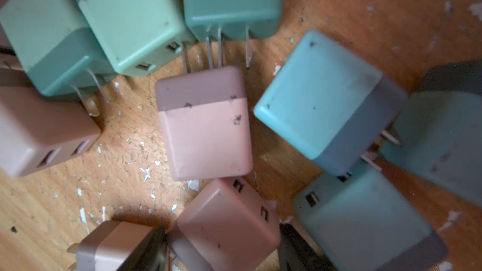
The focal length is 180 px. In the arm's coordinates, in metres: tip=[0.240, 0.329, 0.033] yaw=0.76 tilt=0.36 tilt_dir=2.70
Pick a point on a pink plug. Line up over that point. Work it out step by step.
Pink plug: at (227, 234)
Going straight down, the gripper lands at: (222, 234)
Gap right in the image ~ 0.004 m
Gap up in the image ~ 0.009 m
Image right, in the arm's axes = (cos(yaw), sin(yaw)) = (cos(0.76), sin(0.76)) = (0.725, 0.689)
Image up, in the arm's axes = (-sin(yaw), cos(yaw)) = (-0.689, 0.725)
Move = gap right * image right + gap up * image up = 0.004 * (0.725, 0.689) + 0.009 * (-0.689, 0.725) = (-0.003, 0.009) m
Target = tip + move = (0.240, 0.329) + (-0.003, 0.009) = (0.237, 0.338) m
Length of the move = sqrt((-0.003)**2 + 0.009**2) = 0.009 m
Lined up already (within 0.02 m)? 0.009 < 0.02, so yes
